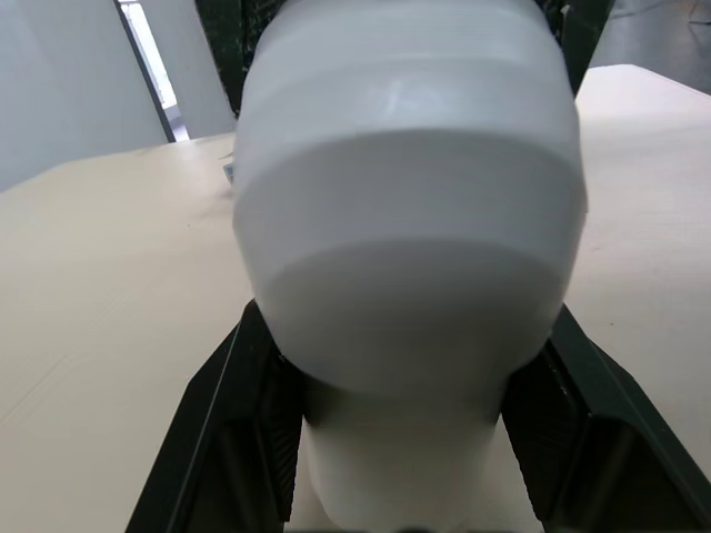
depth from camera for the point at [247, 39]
63 mm
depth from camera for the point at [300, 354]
62 mm
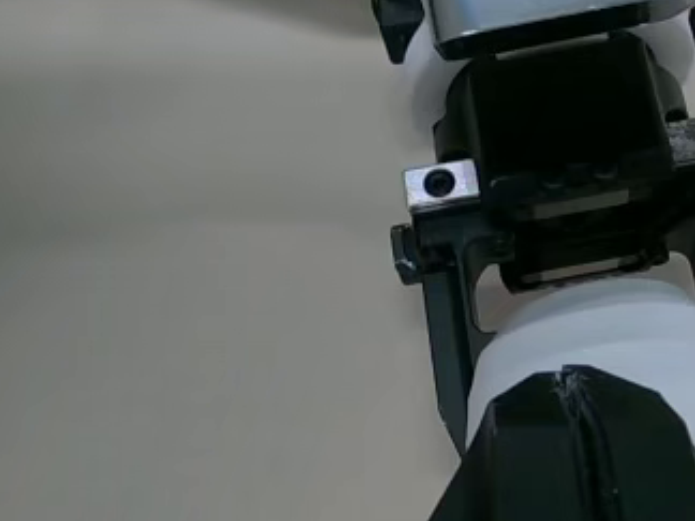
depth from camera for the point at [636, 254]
173 mm
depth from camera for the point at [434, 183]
161 mm
